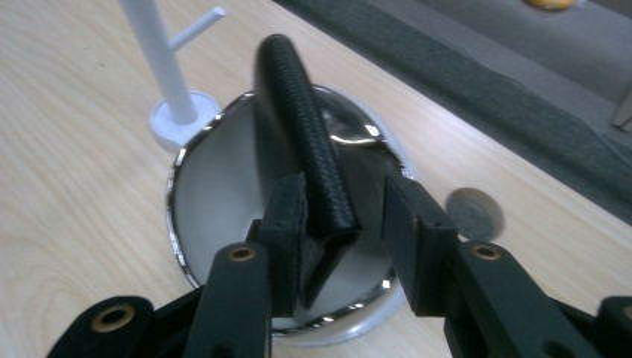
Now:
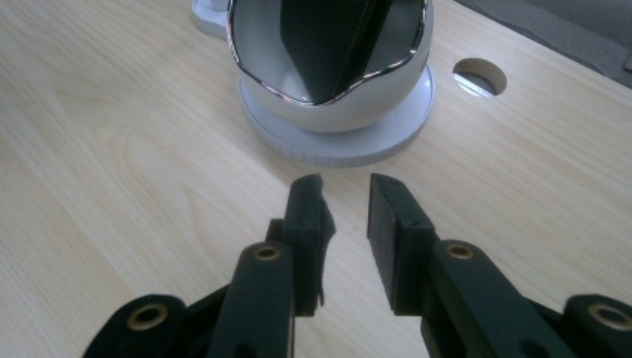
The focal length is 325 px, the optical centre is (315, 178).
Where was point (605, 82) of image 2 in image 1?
[613, 224]
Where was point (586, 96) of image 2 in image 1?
[592, 242]
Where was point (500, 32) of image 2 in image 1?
[496, 152]
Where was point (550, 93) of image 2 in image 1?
[553, 237]
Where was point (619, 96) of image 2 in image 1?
[628, 243]
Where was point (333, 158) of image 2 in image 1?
[297, 343]
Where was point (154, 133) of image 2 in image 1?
[85, 291]
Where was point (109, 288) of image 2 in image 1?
out of view
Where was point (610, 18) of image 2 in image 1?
[597, 72]
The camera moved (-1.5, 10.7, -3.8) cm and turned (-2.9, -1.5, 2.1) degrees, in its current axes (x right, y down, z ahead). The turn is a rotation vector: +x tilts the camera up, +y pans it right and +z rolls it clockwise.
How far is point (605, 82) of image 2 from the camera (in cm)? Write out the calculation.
In image 1: (613, 224)
Lens distortion: small
Corrected for the turn = (613, 224) rotated by (2.9, 1.5, -2.1) degrees = (629, 197)
Parallax in y = 197 - 82 = 115 px
Pixels from centre = 197 - 178 = 19 px
Depth = (focal length * move down - pixels from centre * move ahead) / parallax = (325 * 10.7 - 19 * (-3.8)) / 115 = (3477.5 - (-72.2)) / 115 = 3549.7 / 115 = 30.9 cm
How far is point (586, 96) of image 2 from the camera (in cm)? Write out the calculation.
In image 1: (592, 242)
Lens distortion: small
Corrected for the turn = (592, 242) rotated by (2.9, 1.5, -2.1) degrees = (607, 216)
Parallax in y = 216 - 96 = 120 px
Pixels from centre = 216 - 178 = 38 px
Depth = (focal length * move down - pixels from centre * move ahead) / parallax = (325 * 10.7 - 38 * (-3.8)) / 120 = (3477.5 - (-144.4)) / 120 = 3621.9 / 120 = 30.2 cm
